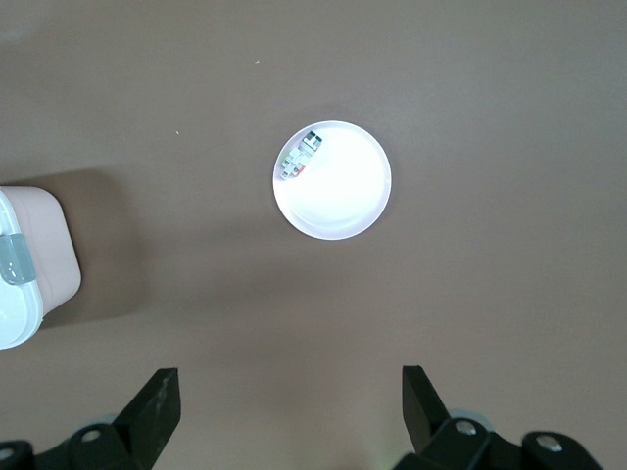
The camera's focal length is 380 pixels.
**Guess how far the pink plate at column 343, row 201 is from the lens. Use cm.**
~60.7 cm

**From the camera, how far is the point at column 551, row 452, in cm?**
~9.1 cm

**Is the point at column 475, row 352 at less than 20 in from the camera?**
no

